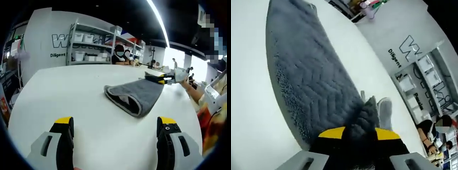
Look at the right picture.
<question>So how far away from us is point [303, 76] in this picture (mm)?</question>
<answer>Point [303, 76] sits 142 millimeters from the camera.</answer>
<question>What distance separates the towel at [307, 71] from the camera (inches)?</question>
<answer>From the viewpoint of this photo, the towel at [307, 71] is 5.9 inches away.</answer>
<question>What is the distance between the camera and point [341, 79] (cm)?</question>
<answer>From the lens, point [341, 79] is about 20.4 centimeters away.</answer>
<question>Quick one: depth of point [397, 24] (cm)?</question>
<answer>In this image, the depth of point [397, 24] is roughly 206.1 centimeters.</answer>
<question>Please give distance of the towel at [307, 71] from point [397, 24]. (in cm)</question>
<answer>A straight line from the towel at [307, 71] to point [397, 24] would be 279.3 centimeters long.</answer>
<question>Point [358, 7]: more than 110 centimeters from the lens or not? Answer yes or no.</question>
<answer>Yes.</answer>
